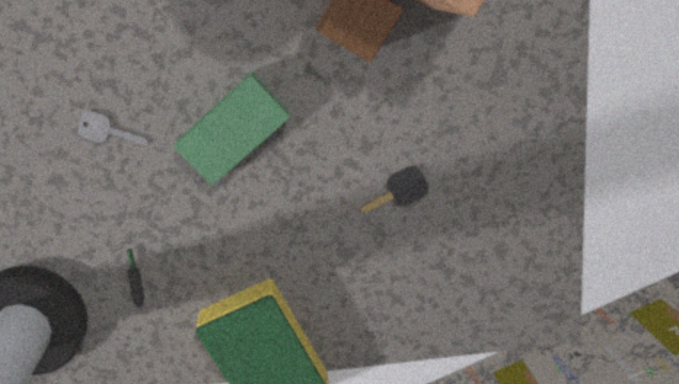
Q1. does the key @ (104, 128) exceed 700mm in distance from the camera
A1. No

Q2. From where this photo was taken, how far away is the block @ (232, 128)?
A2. 37.2cm

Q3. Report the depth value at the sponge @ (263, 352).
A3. 43.0cm

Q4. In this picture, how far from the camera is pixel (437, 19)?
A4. 38.4cm

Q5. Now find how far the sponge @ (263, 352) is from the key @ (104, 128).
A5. 20.4cm

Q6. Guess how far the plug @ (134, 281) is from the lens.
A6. 41.6cm

